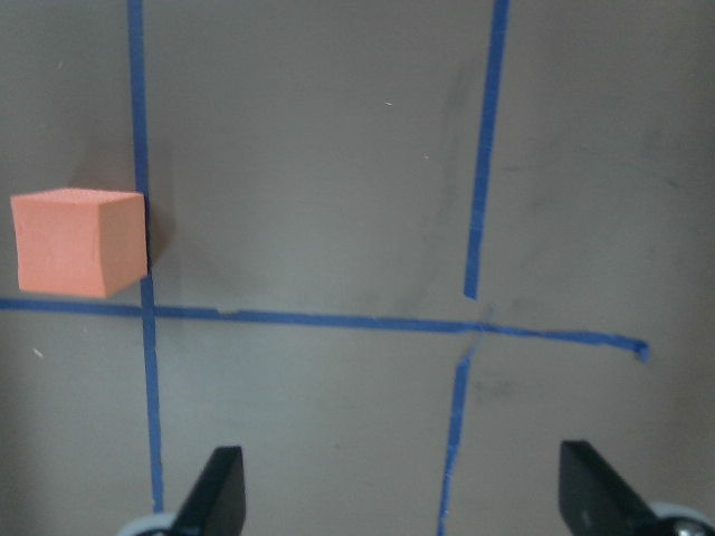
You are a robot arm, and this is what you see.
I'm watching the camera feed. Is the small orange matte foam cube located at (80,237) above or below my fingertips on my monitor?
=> above
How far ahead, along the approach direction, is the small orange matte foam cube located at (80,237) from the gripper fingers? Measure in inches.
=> 6.7
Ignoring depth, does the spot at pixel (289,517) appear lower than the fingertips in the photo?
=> yes
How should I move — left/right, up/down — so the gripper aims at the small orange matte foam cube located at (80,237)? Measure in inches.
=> 7.4 to the left, 2.4 up
